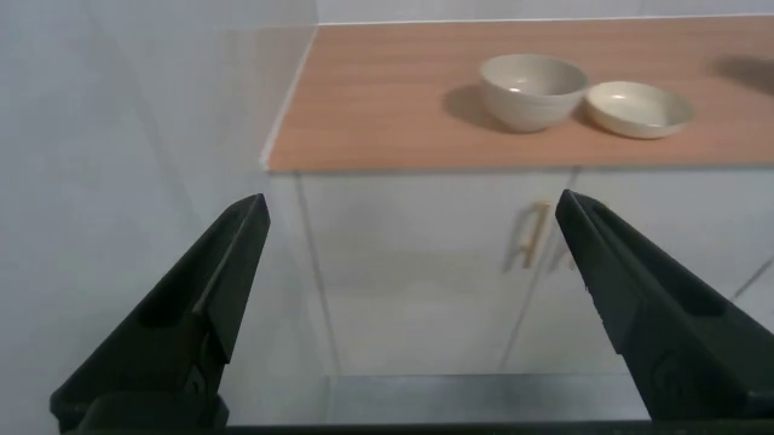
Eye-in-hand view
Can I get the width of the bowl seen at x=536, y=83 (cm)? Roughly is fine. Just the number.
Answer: 12
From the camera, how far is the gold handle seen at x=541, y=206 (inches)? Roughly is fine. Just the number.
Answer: 22
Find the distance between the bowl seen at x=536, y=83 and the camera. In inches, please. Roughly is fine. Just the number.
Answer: 22
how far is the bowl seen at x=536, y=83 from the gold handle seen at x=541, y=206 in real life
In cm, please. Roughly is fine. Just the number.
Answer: 18
